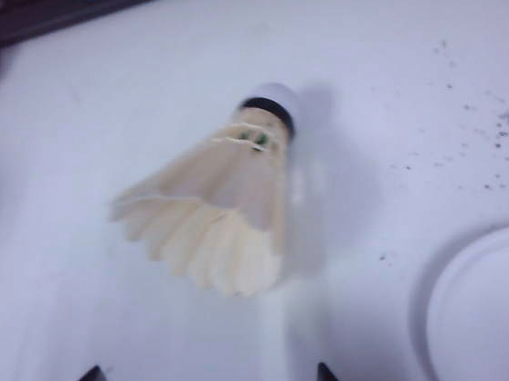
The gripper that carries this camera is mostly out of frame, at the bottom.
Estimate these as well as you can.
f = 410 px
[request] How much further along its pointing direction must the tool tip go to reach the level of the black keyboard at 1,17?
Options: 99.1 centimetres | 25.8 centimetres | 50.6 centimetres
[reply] 25.8 centimetres
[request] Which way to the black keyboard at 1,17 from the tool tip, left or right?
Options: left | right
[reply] left
